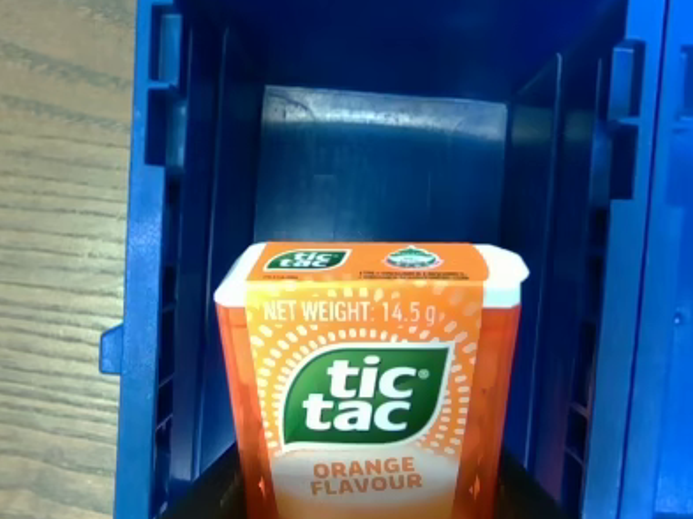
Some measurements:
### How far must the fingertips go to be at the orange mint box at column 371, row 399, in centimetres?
3.1

